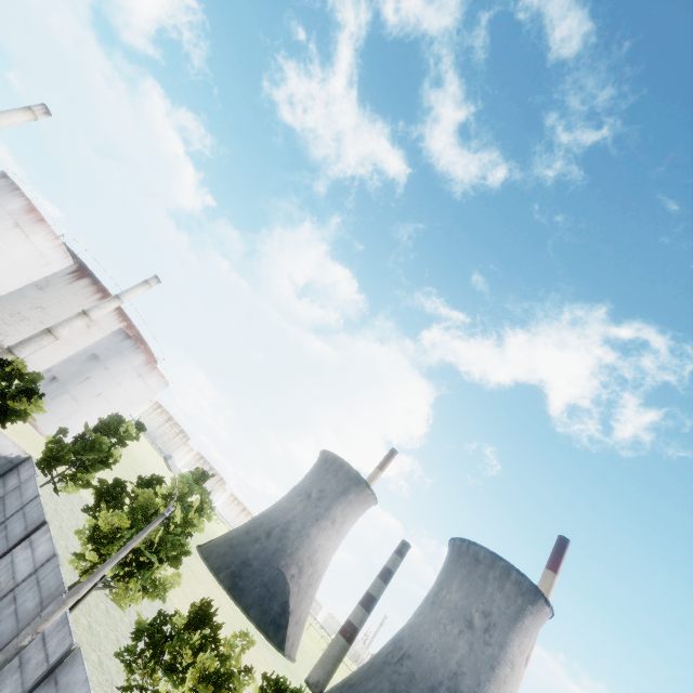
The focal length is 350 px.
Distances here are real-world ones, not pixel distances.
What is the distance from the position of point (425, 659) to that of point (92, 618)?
66691 millimetres

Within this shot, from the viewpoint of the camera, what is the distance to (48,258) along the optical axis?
153 ft

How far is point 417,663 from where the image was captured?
65.9 m

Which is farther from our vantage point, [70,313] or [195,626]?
[70,313]

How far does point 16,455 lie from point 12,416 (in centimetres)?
330

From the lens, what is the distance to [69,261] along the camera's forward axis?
49906mm

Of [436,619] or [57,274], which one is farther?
[57,274]

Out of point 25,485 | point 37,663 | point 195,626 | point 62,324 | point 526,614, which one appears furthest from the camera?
point 526,614

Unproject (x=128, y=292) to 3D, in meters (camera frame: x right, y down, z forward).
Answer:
(-33.75, -8.29, 53.59)

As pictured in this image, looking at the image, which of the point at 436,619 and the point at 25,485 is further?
the point at 436,619

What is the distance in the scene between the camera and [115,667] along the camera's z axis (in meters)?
22.6

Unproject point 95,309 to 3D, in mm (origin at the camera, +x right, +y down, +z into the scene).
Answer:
(-36918, -5502, 51031)

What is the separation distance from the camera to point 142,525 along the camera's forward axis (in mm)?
19797

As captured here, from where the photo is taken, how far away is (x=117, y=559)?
14766 millimetres

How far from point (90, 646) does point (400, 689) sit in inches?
2546

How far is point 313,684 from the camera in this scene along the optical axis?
253ft

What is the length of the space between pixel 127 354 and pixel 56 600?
4756 cm

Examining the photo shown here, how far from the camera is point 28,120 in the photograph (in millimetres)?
43125

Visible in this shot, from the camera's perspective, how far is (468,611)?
71312mm

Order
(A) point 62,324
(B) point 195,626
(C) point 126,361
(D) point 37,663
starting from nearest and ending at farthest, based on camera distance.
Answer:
(D) point 37,663
(B) point 195,626
(A) point 62,324
(C) point 126,361

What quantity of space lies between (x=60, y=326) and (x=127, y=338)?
9.51 meters

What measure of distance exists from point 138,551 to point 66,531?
2157cm

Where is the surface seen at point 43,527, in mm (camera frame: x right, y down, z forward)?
(-16664, 9986, 19078)
